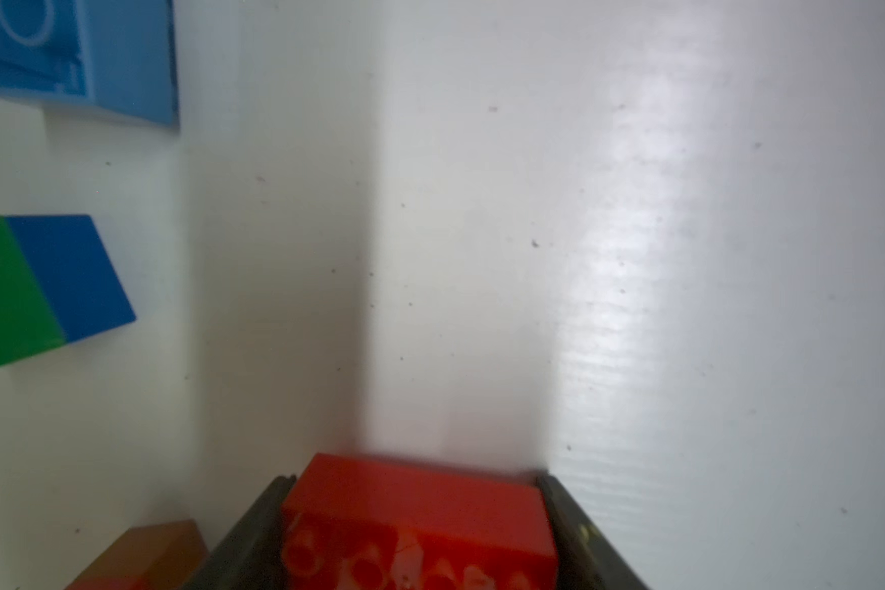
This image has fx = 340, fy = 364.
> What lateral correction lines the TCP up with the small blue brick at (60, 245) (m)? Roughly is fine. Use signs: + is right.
-0.09
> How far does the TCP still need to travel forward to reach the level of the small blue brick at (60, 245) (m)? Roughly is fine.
0.02
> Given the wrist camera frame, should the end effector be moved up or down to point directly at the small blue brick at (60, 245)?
up
